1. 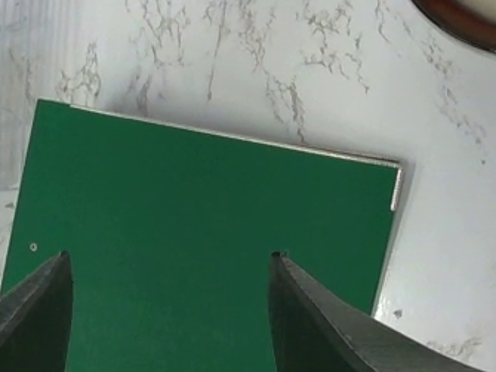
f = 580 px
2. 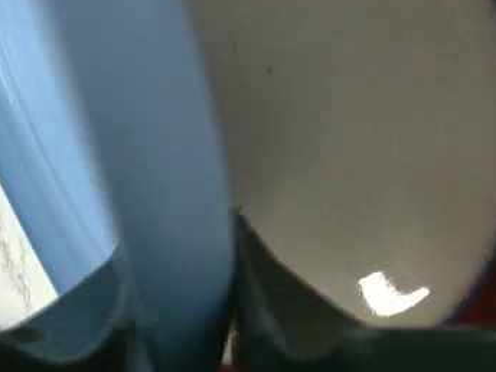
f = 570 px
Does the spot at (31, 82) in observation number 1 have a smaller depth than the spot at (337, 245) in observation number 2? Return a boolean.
false
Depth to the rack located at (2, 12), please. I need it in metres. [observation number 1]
0.639 meters
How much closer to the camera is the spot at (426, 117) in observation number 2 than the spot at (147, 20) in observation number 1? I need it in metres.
0.327 meters
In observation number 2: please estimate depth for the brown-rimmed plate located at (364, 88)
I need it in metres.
0.185 meters
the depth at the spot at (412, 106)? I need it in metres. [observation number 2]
0.177 meters
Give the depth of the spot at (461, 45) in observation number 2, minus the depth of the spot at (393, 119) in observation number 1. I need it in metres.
-0.205 meters
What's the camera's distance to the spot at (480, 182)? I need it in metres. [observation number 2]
0.162 meters
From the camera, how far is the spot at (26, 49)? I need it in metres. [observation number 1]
0.603 meters
